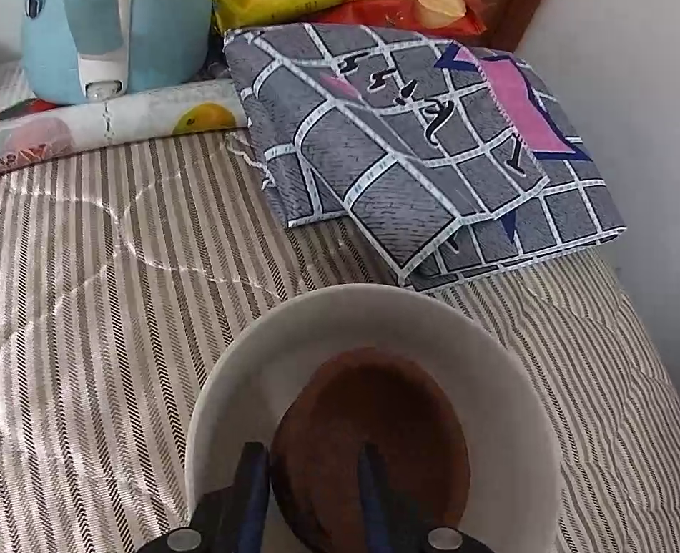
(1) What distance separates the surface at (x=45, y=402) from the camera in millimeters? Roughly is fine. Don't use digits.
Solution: One hundred forty-six millimetres
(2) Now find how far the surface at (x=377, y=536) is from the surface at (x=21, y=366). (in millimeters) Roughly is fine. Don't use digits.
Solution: One hundred sixty-four millimetres
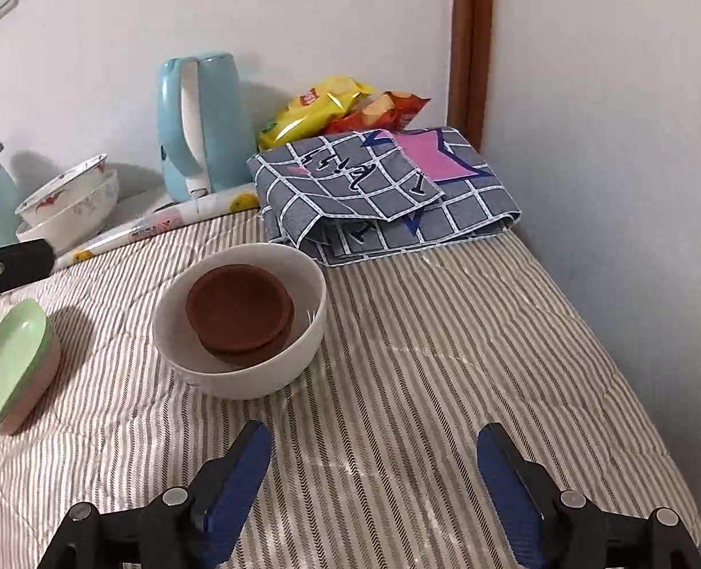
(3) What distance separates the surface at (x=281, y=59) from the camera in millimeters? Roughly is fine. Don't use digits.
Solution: Four hundred eighty-four millimetres
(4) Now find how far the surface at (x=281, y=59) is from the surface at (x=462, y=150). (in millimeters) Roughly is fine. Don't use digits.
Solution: Three hundred thirty millimetres
